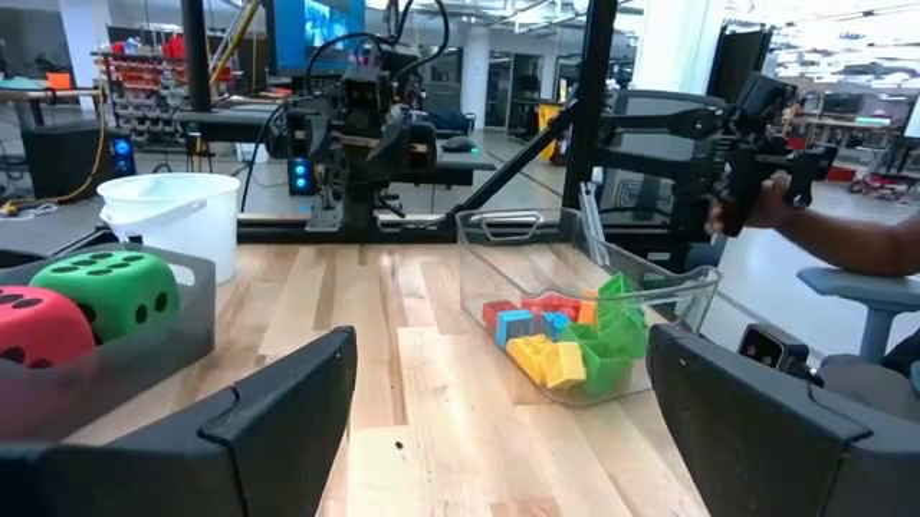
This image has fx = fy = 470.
Is the green die @ (x=120, y=286) positioned to the left or right of the gripper in this frame?
=> That's left.
How far is it, along the gripper's heading, from the fingertips to the green die @ (x=120, y=286)?
=> I'd say 24.5 centimeters.
